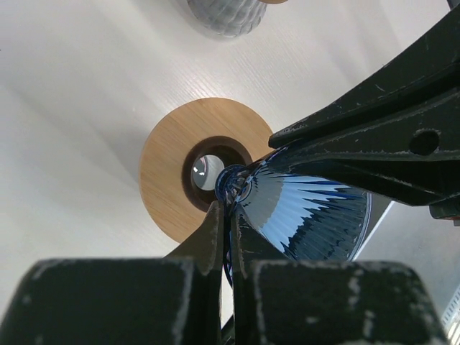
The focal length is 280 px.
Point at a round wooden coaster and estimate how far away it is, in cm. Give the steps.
Pixel: (223, 123)
Edge pixels: (146, 208), (244, 105)
Size in pixels = √((244 - 146)² + (208 - 105)²) = 142 px
True size ≈ 10.9 cm
Distance = focal length × true size / size in pixels = 280 × 10.9 / 142 = 21.5 cm
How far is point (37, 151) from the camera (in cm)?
28.6
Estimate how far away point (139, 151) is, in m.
0.328
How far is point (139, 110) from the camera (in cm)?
32.5
